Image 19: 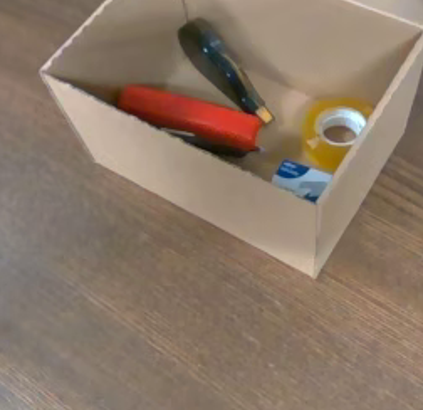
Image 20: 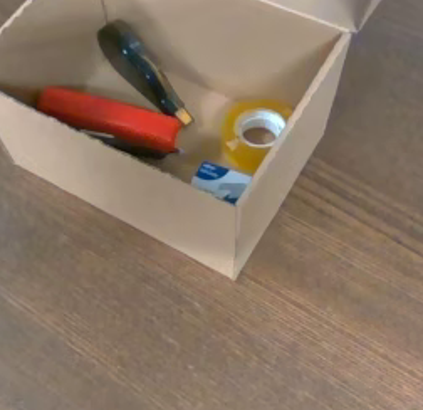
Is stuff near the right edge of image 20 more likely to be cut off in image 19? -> yes
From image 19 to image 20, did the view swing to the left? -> no
